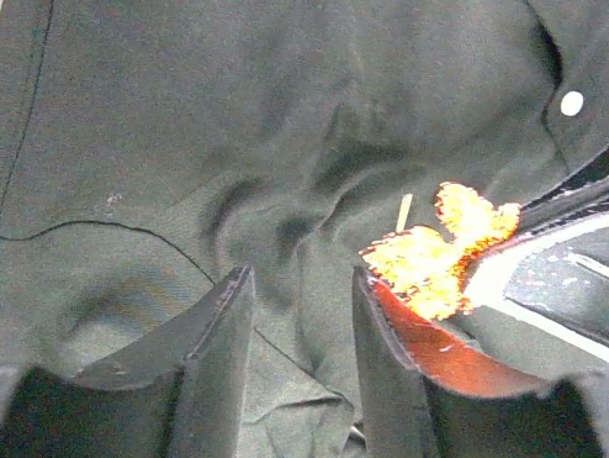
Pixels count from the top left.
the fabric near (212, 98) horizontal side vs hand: left
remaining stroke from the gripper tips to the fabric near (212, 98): 5.3 centimeters
